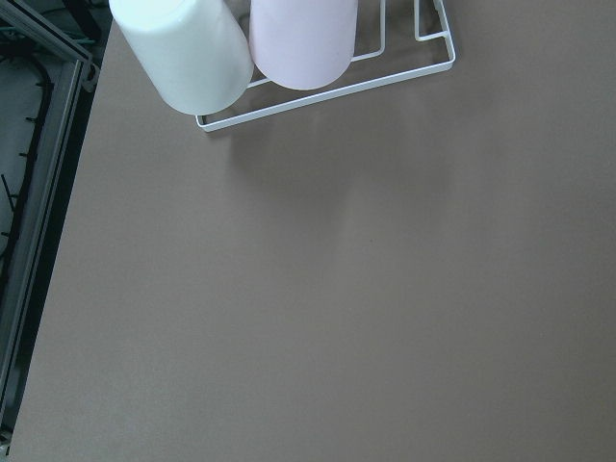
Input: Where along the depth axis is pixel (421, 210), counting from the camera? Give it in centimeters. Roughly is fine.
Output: 38
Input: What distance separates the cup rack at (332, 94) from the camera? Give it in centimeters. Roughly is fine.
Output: 39
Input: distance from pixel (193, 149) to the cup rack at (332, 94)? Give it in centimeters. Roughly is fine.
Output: 13
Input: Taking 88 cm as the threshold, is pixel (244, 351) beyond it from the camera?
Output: Nope
